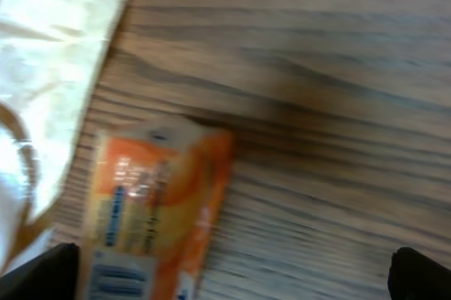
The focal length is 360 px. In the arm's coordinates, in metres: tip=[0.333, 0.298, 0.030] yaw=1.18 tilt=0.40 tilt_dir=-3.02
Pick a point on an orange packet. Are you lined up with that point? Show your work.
Orange packet: at (164, 158)
Where the gripper would land: (258, 220)
Offset right in the image ≈ -0.013 m
Offset up in the image ≈ 0.030 m
Image right, in the arm's axes = (cos(yaw), sin(yaw)) = (cos(1.18), sin(1.18)) = (0.381, 0.925)
Image up, in the arm's axes = (-sin(yaw), cos(yaw)) = (-0.925, 0.381)
Move = offset right × image right + offset up × image up = -0.013 × (0.381, 0.925) + 0.030 × (-0.925, 0.381) = (-0.033, -0.001) m
New position = tip + move = (0.333, 0.298) + (-0.033, -0.001) = (0.300, 0.297) m
Distance to move = √((-0.033)² + (-0.001)²) = 0.033 m
Lined up (within 0.02 m)? 0.033 ≥ 0.02, so no
